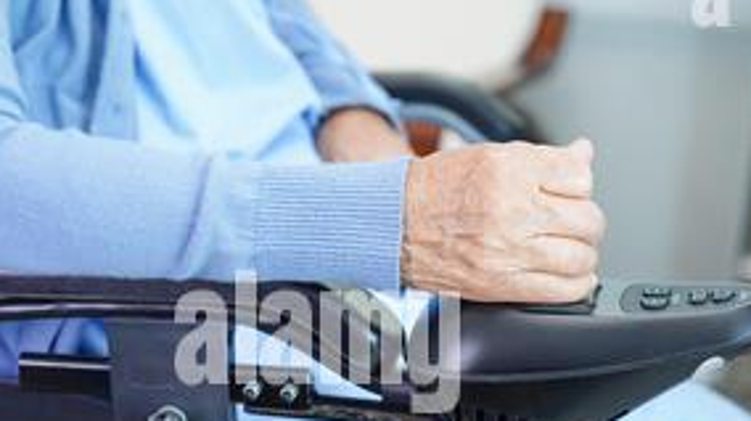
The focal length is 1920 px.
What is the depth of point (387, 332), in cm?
101.3
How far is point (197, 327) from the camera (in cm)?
103.1
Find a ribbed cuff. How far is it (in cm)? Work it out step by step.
Position in the image: (331, 223)
Opposite edges: (255, 229), (403, 218)
Span in the image = √((403 - 255)² + (229 - 218)²) = 148 px
True span ≈ 7.8 cm
Distance = focal length · true span / span in the image = 1920 · 7.8 / 148 = 101.2 cm
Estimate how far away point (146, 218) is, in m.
1.016
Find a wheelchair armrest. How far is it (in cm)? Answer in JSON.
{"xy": [67, 297], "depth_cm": 103.6}
